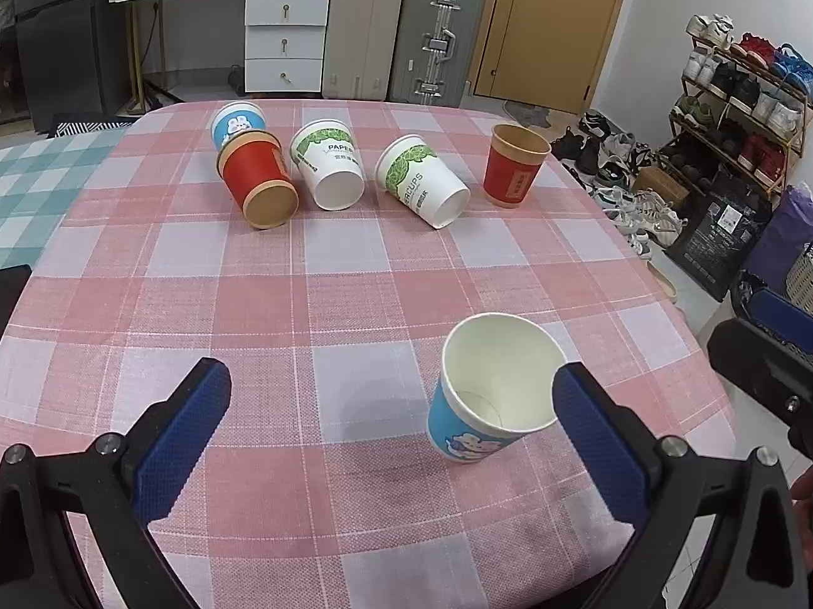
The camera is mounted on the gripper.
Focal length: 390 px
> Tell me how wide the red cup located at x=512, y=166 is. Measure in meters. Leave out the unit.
0.06
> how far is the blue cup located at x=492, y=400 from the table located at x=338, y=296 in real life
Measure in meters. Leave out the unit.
0.15
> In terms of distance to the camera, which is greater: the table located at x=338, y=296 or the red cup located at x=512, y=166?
red cup
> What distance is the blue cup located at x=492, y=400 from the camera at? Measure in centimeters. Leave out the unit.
24
